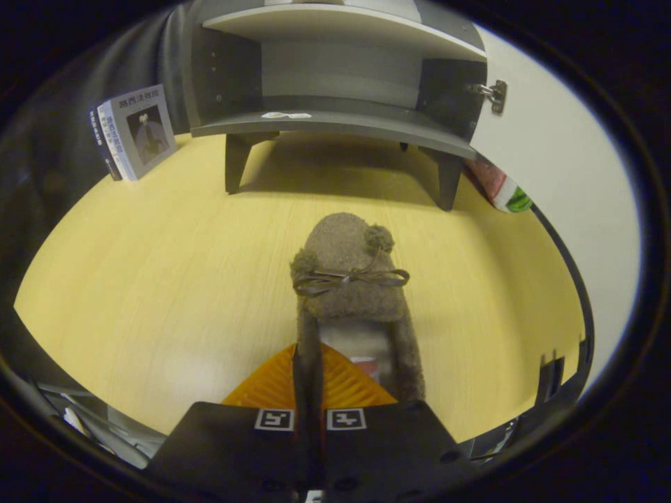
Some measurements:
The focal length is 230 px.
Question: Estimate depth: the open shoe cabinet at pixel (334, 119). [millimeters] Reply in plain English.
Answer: From the lens, the open shoe cabinet at pixel (334, 119) is about 224 mm away.

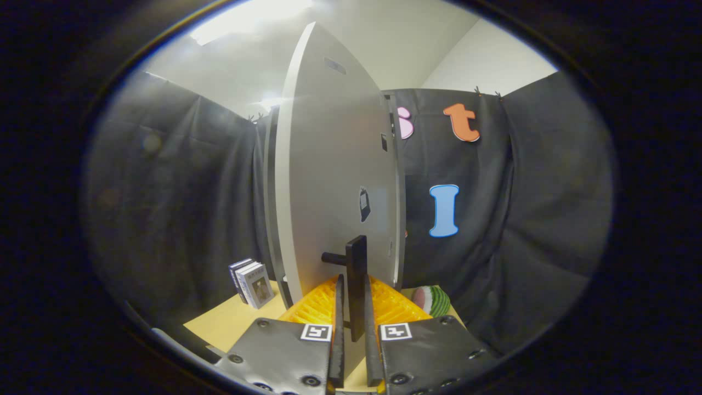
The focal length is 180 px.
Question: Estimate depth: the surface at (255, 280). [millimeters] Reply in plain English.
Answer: From the lens, the surface at (255, 280) is about 677 mm away.

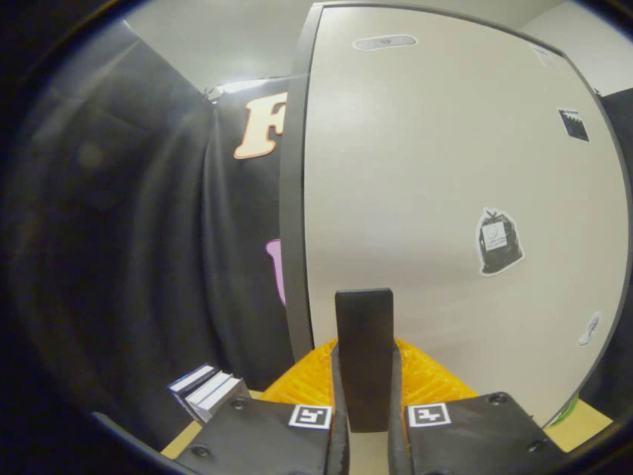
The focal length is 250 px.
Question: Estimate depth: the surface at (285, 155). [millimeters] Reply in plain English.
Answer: From the lens, the surface at (285, 155) is about 163 mm away.

